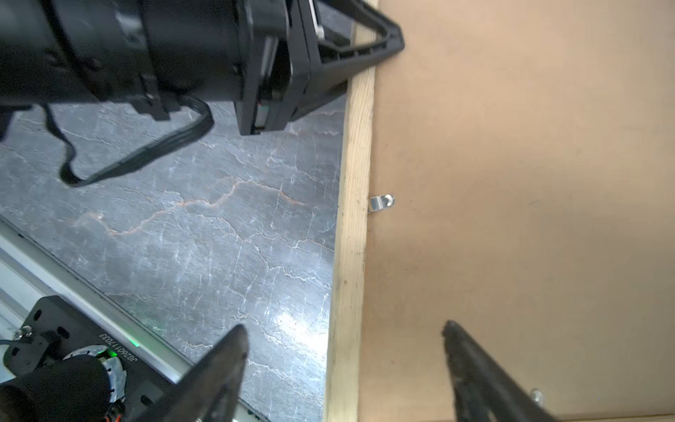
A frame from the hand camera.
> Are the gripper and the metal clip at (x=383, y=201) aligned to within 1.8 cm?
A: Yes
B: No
B
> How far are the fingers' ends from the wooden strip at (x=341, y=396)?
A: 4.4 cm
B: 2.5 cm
A
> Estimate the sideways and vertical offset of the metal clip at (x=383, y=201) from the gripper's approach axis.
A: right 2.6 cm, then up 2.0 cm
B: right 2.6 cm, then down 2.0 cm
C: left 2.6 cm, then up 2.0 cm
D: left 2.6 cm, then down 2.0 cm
A
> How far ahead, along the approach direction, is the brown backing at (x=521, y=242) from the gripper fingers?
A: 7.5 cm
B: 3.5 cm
A
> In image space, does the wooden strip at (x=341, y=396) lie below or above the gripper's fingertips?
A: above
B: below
B
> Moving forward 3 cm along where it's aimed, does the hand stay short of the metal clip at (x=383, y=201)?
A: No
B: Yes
B
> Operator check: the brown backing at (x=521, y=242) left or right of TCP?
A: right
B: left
A
